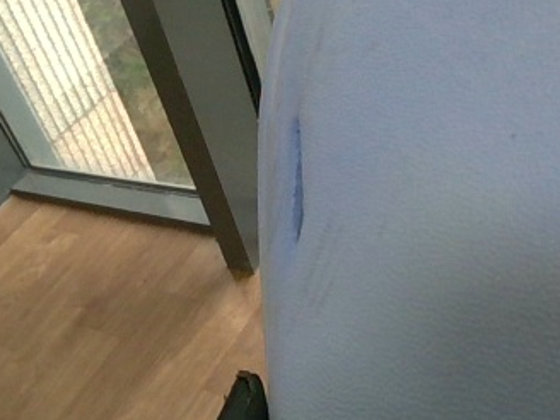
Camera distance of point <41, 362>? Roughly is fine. Looks like 116 centimeters.
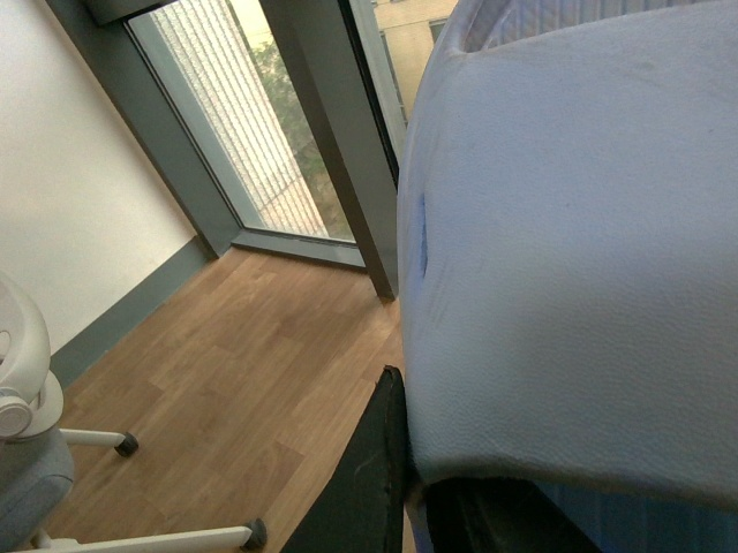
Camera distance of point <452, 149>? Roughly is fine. Looks like 8 centimeters.
